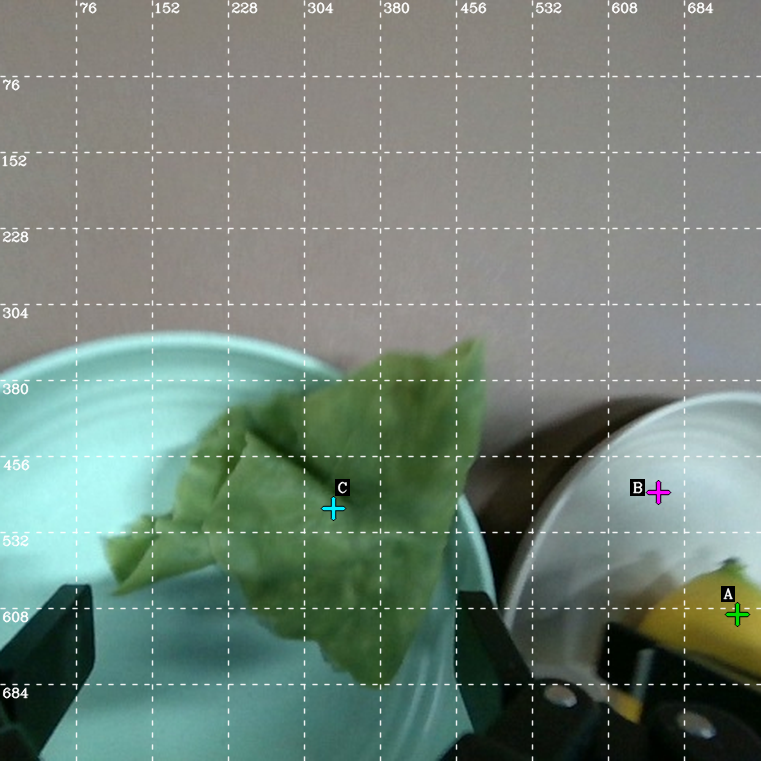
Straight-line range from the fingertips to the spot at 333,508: 1.4 in.
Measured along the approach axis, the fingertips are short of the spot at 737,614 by 2.5 in.
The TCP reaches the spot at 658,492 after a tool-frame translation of 5.9 in to the right, 0.5 in up and 3.4 in forward.
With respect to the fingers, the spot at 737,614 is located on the right.
